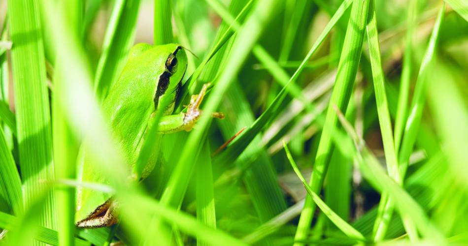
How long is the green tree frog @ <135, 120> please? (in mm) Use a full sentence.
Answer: The object referred to as the green tree frog @ <135, 120> is roughly 44 millimetres long.
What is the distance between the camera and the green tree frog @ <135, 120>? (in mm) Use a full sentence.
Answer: From the viewpoint of this photo, the green tree frog @ <135, 120> is 122 millimetres away.
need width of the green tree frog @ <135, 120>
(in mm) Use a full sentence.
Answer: A gripper closing on the green tree frog @ <135, 120> needs an opening of about 19 millimetres.
